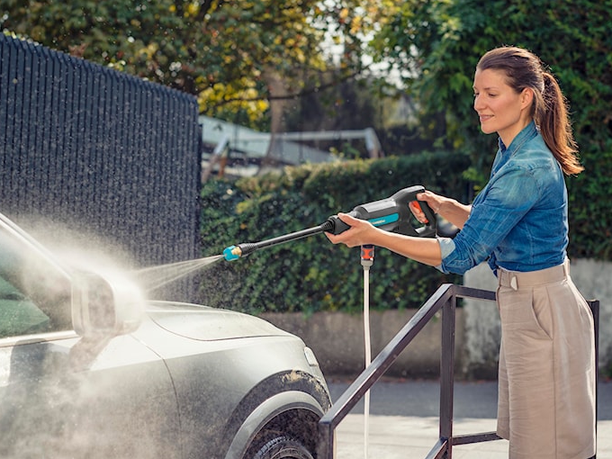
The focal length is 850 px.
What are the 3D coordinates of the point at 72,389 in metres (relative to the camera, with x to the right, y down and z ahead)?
(-0.60, 0.41, 2.18)

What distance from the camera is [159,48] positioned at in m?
11.8

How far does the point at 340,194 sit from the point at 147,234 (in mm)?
3424

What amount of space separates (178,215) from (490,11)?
13.1ft

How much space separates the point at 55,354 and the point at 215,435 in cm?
61

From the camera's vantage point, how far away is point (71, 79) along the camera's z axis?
647 centimetres

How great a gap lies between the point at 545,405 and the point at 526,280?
0.44 metres

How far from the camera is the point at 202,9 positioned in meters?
12.8

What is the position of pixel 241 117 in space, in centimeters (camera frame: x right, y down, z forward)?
(-170, -295, 2238)

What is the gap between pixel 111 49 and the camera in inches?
440

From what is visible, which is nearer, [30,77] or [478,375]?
[30,77]

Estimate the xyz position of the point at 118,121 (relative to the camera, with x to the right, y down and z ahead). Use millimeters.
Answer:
(-1519, -878, 6888)

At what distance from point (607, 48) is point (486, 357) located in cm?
347

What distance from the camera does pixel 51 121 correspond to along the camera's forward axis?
6249mm

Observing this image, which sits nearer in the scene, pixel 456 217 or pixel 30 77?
pixel 456 217

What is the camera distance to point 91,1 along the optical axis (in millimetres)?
11203

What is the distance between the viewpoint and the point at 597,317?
3.84m

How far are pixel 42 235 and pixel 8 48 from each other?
1.36m

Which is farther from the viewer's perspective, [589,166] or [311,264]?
[311,264]

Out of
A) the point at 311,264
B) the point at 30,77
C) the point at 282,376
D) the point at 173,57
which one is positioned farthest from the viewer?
the point at 173,57

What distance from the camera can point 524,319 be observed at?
293cm

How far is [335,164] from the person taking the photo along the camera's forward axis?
10215 millimetres

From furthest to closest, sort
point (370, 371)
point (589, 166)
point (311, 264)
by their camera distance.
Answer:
point (311, 264) > point (589, 166) > point (370, 371)
